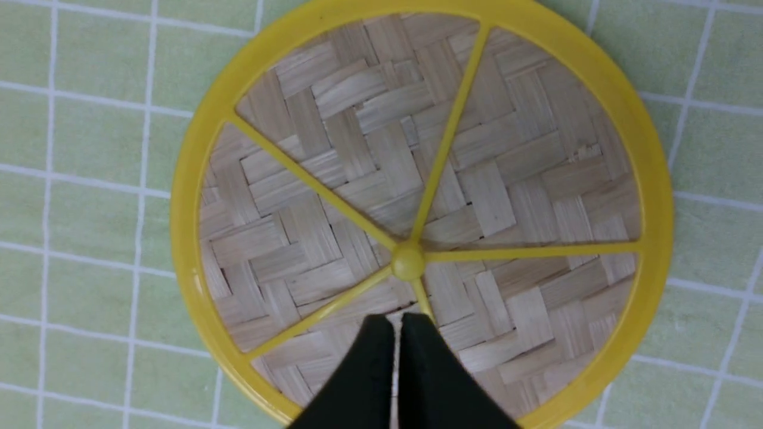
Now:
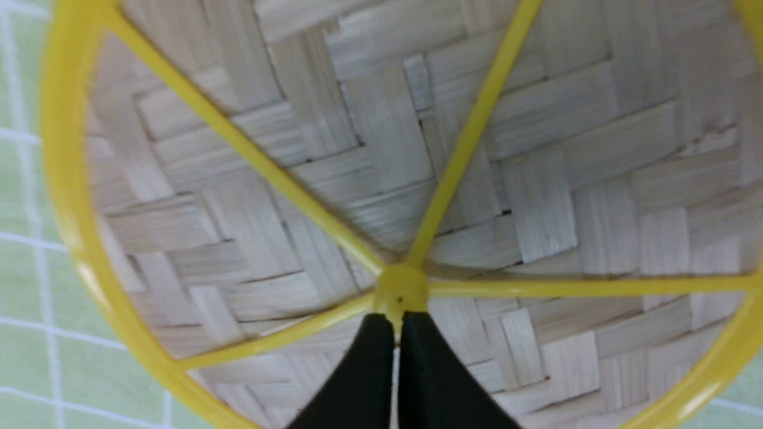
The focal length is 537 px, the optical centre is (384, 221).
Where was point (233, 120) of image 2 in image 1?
[301, 164]
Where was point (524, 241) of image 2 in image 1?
[482, 222]
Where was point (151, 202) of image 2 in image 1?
[242, 225]
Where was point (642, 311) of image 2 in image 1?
[570, 270]
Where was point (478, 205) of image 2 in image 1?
[452, 203]
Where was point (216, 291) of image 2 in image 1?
[282, 283]
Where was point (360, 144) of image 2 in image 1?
[377, 169]
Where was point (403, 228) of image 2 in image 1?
[405, 219]
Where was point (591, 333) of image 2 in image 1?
[537, 289]
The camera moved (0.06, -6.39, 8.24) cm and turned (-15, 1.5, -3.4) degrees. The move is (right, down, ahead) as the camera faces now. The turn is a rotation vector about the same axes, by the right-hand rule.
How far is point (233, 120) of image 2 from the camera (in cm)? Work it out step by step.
Same point in image 1: (301, 164)
Lens distortion: small
Corrected for the turn = (301, 164) rotated by (15, -1.5, 3.4) degrees = (289, 8)
Disparity in y = 8 - 120 = -112 px
Pixels from centre = 8 - 221 = -213 px
Depth = (focal length * move down - pixels from centre * move ahead) / disparity = (537 * (-6.39) - (-213) * 8.24) / (-112) = (-3431.43 - (-1755.12)) / (-112) = -1676.31 / (-112) = 15.0 cm
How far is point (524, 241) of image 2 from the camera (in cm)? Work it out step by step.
Same point in image 1: (482, 222)
Lens distortion: small
Corrected for the turn = (482, 222) rotated by (15, -1.5, 3.4) degrees = (475, 84)
Disparity in y = 84 - 241 = -157 px
Pixels from centre = 84 - 221 = -137 px
Depth = (focal length * move down - pixels from centre * move ahead) / disparity = (537 * (-6.39) - (-137) * 8.24) / (-157) = (-3431.43 - (-1128.88)) / (-157) = -2302.55 / (-157) = 14.7 cm
